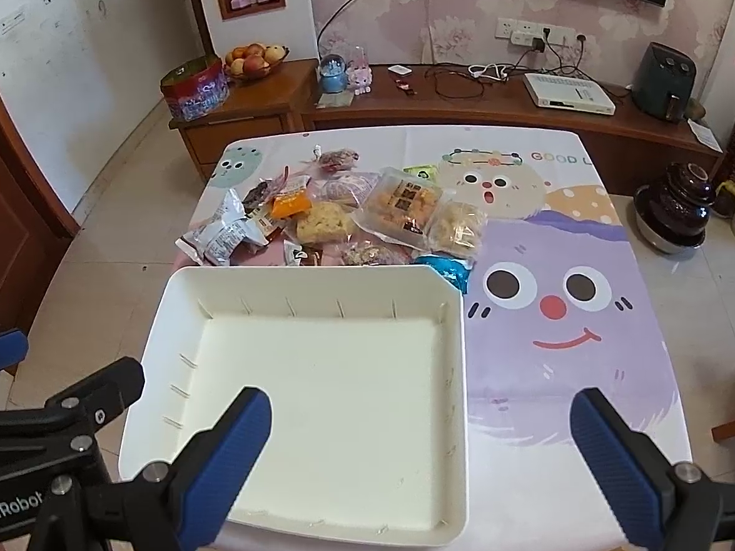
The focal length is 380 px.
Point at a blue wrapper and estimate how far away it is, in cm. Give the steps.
Position in the image: (462, 271)
Edge pixels: (425, 254), (467, 280)
Apparent size = sqrt((467 - 425)^2 + (280 - 254)^2) = 49 px
True size: about 5.8 cm
Depth = focal length * true size / apparent size = 380 * 5.8 / 49 = 45.0 cm
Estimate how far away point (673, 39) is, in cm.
117.3
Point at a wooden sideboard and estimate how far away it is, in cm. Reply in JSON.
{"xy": [632, 146], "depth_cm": 126.9}
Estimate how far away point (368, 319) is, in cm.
42.1
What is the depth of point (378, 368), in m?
0.391
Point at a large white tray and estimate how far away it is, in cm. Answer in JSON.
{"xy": [354, 355], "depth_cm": 39.9}
